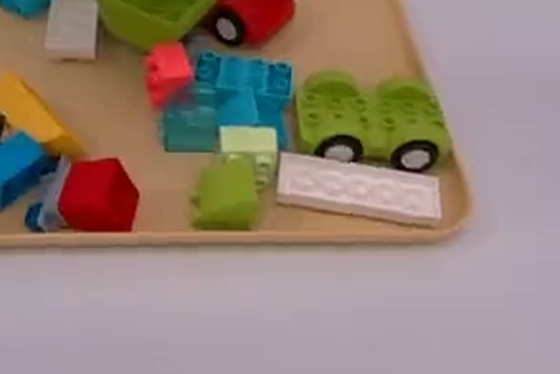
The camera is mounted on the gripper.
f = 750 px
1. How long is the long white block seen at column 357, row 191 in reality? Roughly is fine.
Approx. 96 mm.
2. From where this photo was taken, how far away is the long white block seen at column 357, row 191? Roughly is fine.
Approx. 433 mm.
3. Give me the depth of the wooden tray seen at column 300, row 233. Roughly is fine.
Approx. 415 mm.
